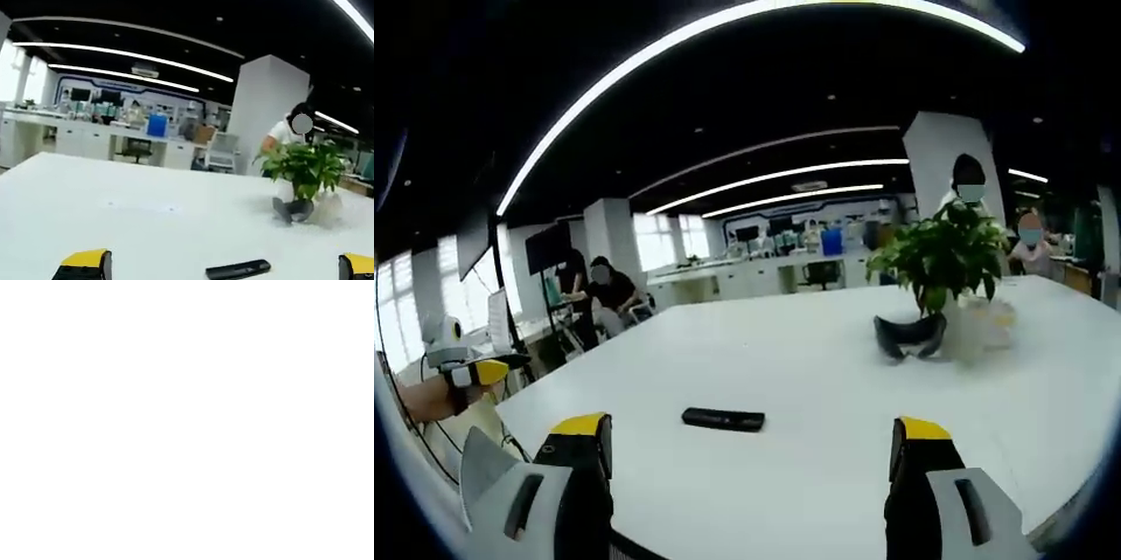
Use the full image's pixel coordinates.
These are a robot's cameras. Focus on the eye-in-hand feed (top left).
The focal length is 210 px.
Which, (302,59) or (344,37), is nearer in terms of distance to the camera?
(344,37)

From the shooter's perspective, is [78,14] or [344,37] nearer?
[344,37]

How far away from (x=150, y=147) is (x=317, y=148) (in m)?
3.14

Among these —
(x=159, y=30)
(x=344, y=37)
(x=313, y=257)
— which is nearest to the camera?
(x=313, y=257)

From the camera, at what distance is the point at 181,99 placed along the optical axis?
5650 mm

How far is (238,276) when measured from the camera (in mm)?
340

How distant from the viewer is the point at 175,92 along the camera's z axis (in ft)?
18.25

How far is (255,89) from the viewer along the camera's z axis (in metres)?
3.20

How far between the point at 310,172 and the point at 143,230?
610mm

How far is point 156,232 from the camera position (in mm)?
488

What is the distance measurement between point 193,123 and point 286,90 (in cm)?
160.0

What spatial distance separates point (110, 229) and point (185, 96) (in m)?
5.36

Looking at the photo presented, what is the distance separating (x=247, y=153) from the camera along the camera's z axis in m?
3.10

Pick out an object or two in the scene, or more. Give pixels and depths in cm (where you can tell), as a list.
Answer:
- large white table [50,203]
- black remote control [238,270]: 35.0 cm
- green potted plant [304,170]: 68.9 cm

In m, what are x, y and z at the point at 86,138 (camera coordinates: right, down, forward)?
(-1.276, -0.026, 2.424)

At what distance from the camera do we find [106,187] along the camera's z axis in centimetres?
73.2

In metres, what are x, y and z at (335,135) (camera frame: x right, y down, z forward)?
(3.435, -0.157, 4.021)

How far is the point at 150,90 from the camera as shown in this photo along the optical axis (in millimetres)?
5416
